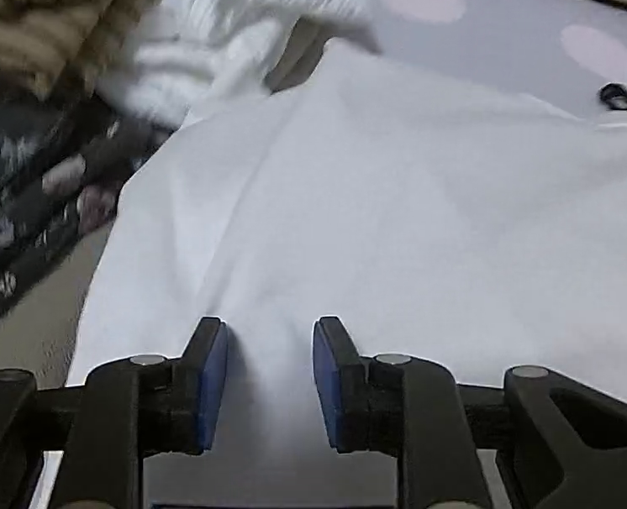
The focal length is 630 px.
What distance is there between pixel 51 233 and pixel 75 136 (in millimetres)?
41

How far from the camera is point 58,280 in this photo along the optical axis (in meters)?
0.23

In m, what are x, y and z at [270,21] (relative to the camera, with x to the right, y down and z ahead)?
(-0.022, -0.119, 0.305)

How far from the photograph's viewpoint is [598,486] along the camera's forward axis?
0.217 ft

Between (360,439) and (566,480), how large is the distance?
0.135 ft

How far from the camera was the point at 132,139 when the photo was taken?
252 millimetres

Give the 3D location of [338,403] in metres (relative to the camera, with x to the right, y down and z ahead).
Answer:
(0.004, 0.026, 0.105)

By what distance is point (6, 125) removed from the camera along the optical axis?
216 millimetres

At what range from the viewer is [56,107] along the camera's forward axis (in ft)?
0.74

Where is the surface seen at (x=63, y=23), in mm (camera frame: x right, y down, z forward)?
(-95, -87, 213)

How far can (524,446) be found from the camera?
3.36 inches

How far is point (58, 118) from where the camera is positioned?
0.742 feet

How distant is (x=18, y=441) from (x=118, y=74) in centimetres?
20.1

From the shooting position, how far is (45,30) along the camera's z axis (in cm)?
20.8

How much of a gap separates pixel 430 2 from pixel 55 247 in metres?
0.35

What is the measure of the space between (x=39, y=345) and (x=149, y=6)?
5.94 inches

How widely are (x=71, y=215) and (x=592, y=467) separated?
22.2 cm

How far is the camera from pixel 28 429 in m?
0.08
